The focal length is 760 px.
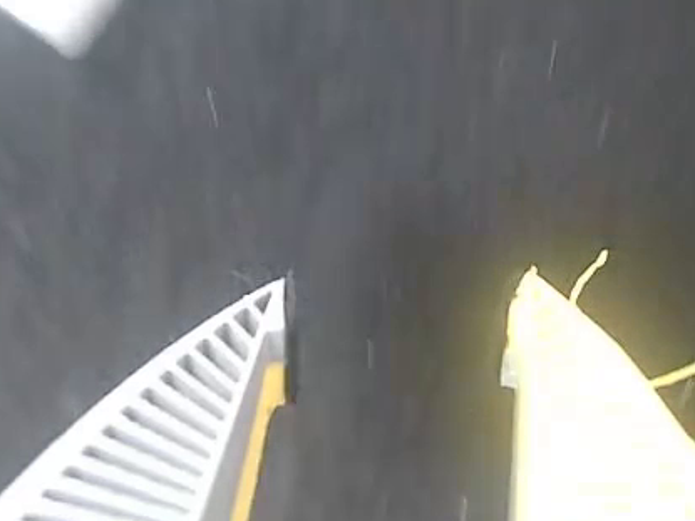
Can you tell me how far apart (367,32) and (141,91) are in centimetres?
5.0

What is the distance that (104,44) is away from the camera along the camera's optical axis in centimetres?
16.4

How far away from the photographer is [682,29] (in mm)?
160

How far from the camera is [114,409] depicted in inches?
3.78

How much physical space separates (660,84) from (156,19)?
0.110m

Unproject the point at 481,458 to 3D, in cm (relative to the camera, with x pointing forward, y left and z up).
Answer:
(15.9, -2.7, -4.0)

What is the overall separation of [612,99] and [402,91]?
45 mm

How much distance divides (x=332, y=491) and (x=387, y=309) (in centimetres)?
3.8

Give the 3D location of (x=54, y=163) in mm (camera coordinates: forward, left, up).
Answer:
(164, 62, 21)

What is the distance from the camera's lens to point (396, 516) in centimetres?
16.0

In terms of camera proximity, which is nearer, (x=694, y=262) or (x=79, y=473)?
(x=79, y=473)

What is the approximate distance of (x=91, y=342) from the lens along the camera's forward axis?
163mm

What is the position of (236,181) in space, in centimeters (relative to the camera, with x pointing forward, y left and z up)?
(16.2, 2.4, 1.7)

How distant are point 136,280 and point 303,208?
0.038m

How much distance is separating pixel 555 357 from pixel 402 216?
0.065 metres

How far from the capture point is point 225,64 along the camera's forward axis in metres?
0.163

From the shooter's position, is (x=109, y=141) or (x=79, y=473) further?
(x=109, y=141)

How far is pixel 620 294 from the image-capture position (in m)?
0.159

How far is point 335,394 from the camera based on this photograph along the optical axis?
161mm

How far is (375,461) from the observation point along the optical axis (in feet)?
0.525
